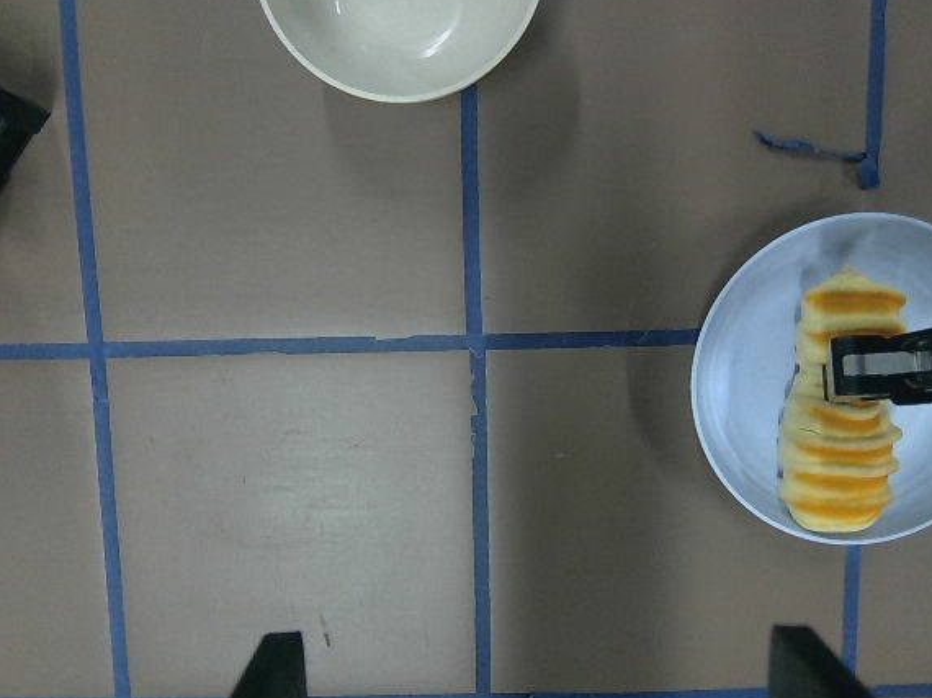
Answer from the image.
> I need to know whether the plate at (743, 365) is less than 20 centimeters from the hand's fingertips. Yes or no?
No
> Is the bread at (837, 460) found on the right side of the jaws from the camera's view? Yes or no?
Yes
> what's the forward distance to the bread at (837, 460) from the fingertips along the tool axis
In cm, please. Answer in a sentence.
Moving straight along its axis, the tool tip reaches the level of the bread at (837, 460) after 27.5 centimeters.
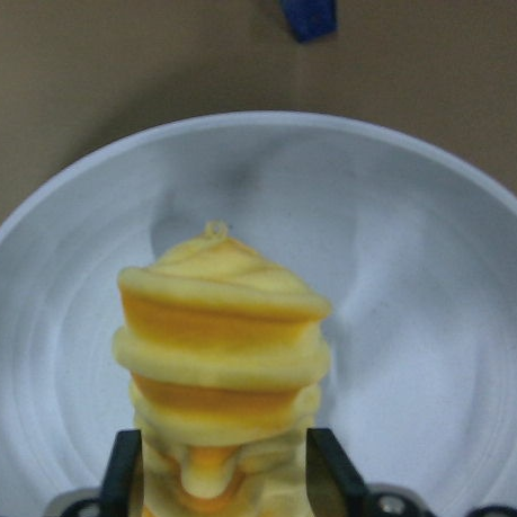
> I need to know whether the plate at (424, 253) is less than 6 centimeters from the hand's fingertips. Yes or no?
No
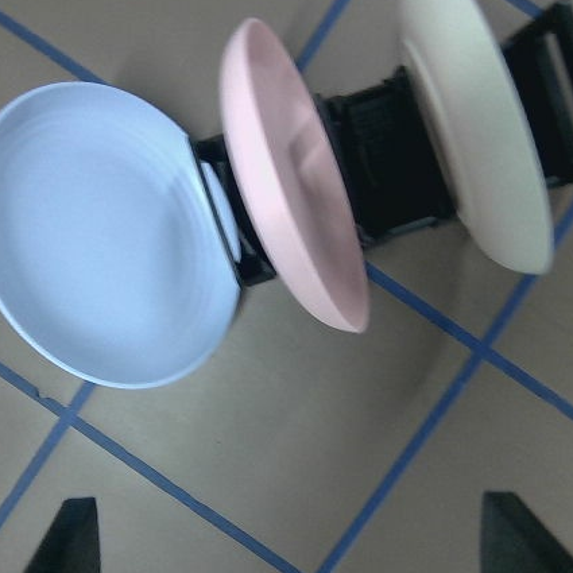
> I need to know whether the plate at (103, 262) is less than 70 centimeters from the hand's fingertips. Yes or no?
Yes
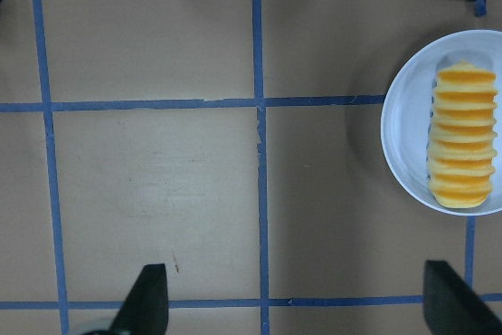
> I need to know whether the bread at (461, 152) is less than 70 centimeters from the hand's fingertips. Yes or no?
Yes
